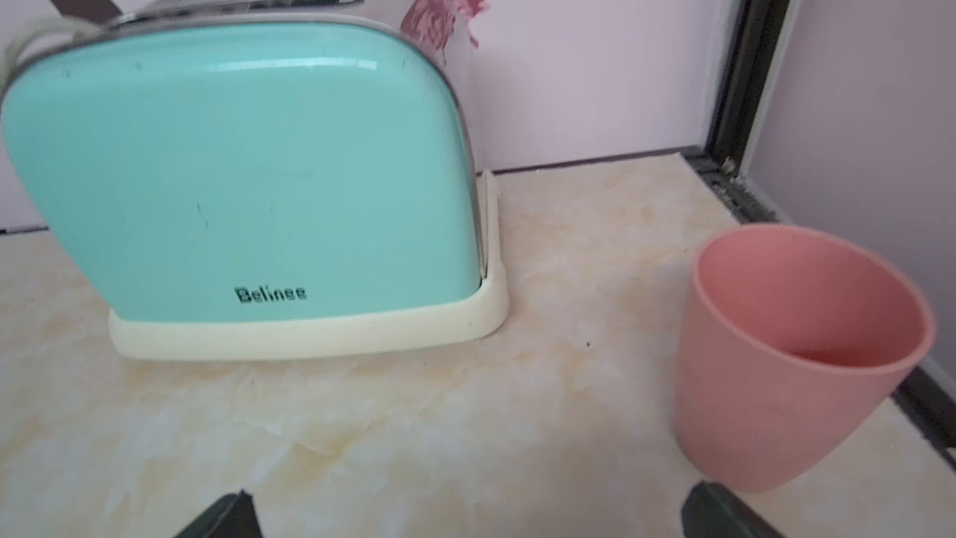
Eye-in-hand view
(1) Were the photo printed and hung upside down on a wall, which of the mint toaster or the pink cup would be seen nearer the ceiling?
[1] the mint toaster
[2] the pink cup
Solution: 2
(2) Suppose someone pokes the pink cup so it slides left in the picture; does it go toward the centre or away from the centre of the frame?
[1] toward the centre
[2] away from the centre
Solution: 1
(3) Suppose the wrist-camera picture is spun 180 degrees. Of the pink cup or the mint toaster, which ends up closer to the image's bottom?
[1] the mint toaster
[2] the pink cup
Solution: 1
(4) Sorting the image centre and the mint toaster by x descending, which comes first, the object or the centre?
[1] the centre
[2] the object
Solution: 1
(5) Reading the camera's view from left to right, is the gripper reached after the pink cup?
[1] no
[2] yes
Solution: 1
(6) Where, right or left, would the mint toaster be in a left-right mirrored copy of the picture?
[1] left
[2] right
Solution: 2
